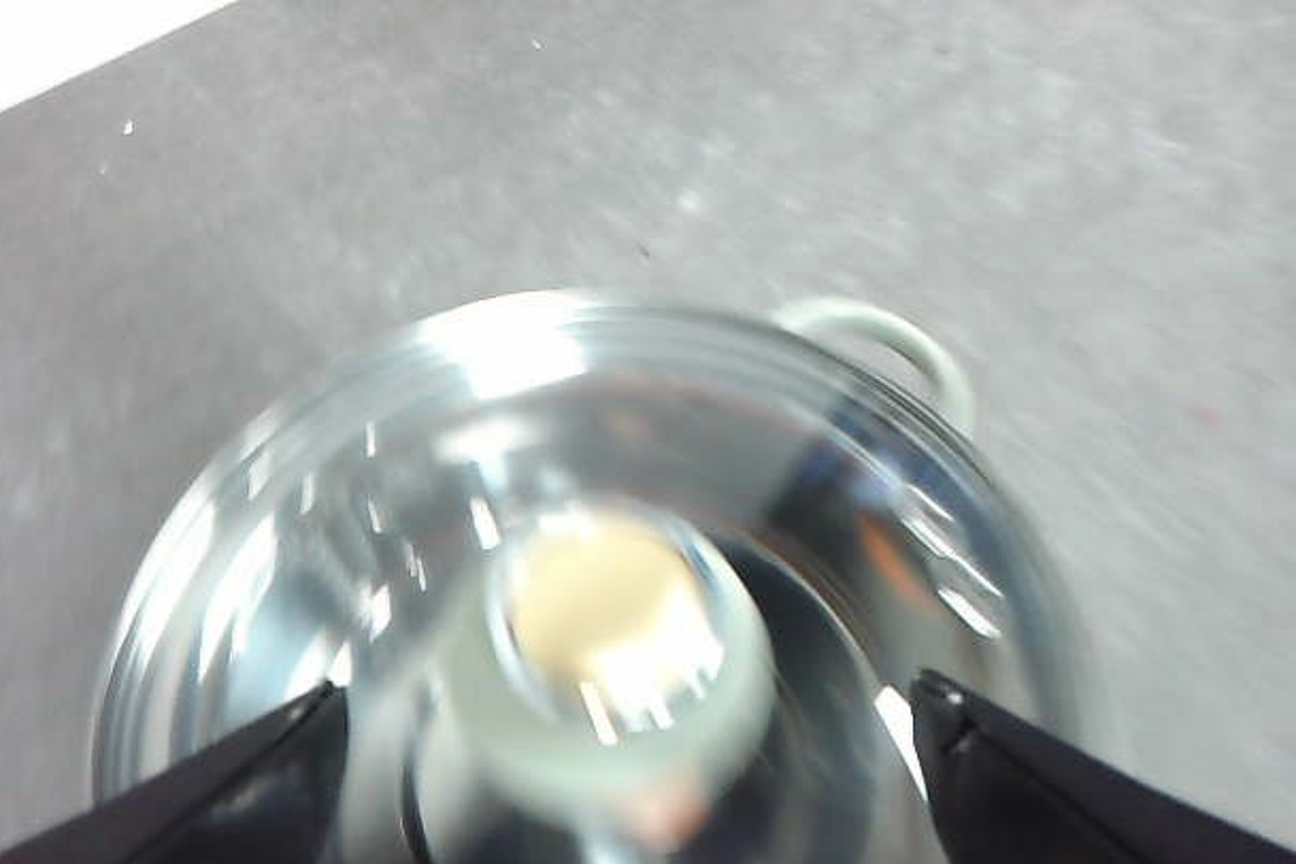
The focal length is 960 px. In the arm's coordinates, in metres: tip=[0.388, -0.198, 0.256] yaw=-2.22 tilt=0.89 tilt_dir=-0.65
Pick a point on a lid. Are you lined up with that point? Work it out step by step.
Lid: pixel (573, 658)
Going straight down, the gripper lands at: (632, 828)
Offset right in the picture ≈ -0.011 m
Offset up in the picture ≈ 0.024 m
Picture right, in the arm's axes = (cos(yaw), sin(yaw)) = (cos(-2.22), sin(-2.22)) = (-0.605, -0.797)
Picture up, in the arm's axes = (-sin(yaw), cos(yaw)) = (0.797, -0.605)
Move = offset right · picture right + offset up · picture up = -0.011 · (-0.605, -0.797) + 0.024 · (0.797, -0.605) = (0.026, -0.006) m
Goal = tip + move = (0.388, -0.198) + (0.026, -0.006) = (0.414, -0.204) m
Distance to move = √(0.026² + (-0.006)²) = 0.027 m
Lined up (within 0.02 m)? 0.027 ≥ 0.02, so no
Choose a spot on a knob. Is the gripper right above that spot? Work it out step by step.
Knob: pixel (618, 643)
Going straight down, the gripper lands at: (632, 828)
Offset right in the picture ≈ -0.003 m
Offset up in the picture ≈ 0.027 m
Picture right, in the arm's axes = (cos(yaw), sin(yaw)) = (cos(-2.22), sin(-2.22)) = (-0.605, -0.797)
Picture up, in the arm's axes = (-sin(yaw), cos(yaw)) = (0.797, -0.605)
Move = offset right · picture right + offset up · picture up = -0.003 · (-0.605, -0.797) + 0.027 · (0.797, -0.605) = (0.023, -0.014) m
Goal = tip + move = (0.388, -0.198) + (0.023, -0.014) = (0.411, -0.212) m
Distance to move = √(0.023² + (-0.014)²) = 0.027 m
Lined up (within 0.02 m)? 0.027 ≥ 0.02, so no
